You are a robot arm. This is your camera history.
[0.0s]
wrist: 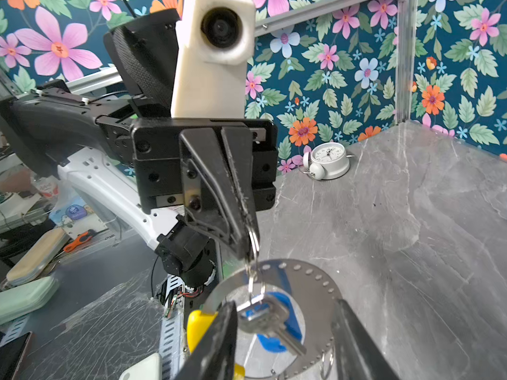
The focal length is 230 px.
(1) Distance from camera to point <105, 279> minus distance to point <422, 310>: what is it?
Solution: 30.0 cm
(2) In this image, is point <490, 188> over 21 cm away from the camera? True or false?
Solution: True
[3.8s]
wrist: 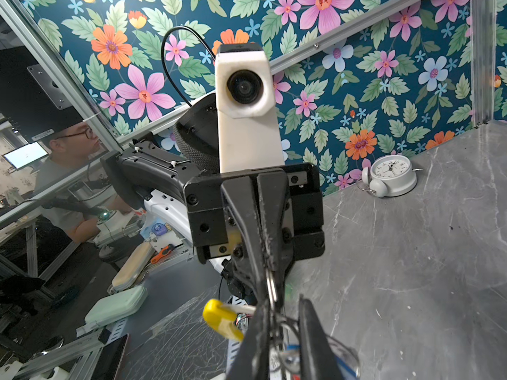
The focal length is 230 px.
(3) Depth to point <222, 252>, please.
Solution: 19.5 cm
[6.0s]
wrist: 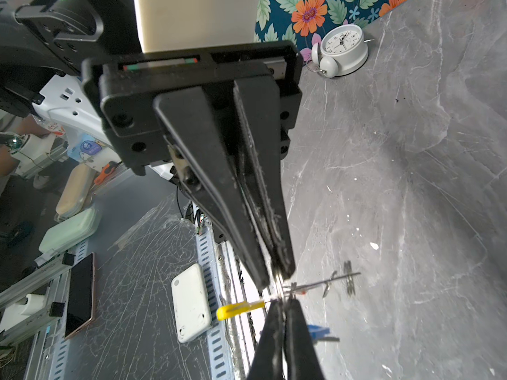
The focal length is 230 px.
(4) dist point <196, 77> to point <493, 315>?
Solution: 40.0 cm
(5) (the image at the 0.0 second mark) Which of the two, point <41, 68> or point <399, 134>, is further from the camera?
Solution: Point <399, 134>
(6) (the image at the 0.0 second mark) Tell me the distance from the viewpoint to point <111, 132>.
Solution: 26.4 cm
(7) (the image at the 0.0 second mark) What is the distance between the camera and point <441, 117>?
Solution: 65.2 cm
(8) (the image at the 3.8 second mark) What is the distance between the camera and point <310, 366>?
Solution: 6.1 cm
